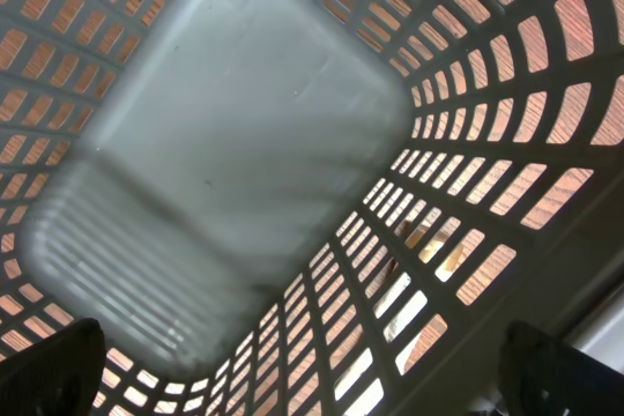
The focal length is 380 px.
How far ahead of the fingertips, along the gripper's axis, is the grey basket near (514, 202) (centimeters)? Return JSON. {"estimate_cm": 6.9}
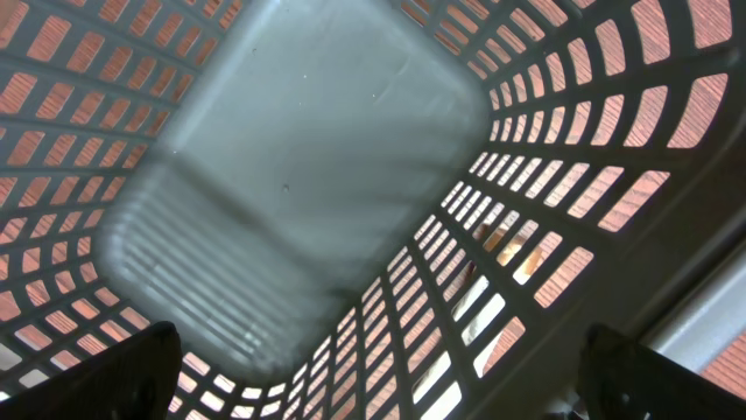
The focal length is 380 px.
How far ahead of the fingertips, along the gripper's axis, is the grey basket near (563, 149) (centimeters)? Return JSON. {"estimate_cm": 12.9}
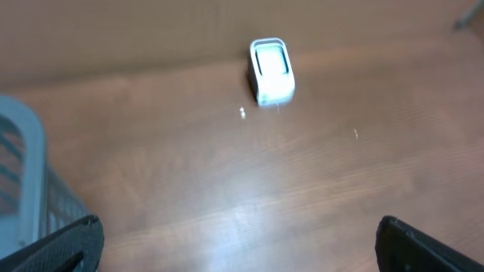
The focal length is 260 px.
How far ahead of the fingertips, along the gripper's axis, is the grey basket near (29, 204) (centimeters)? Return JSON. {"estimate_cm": 9.6}
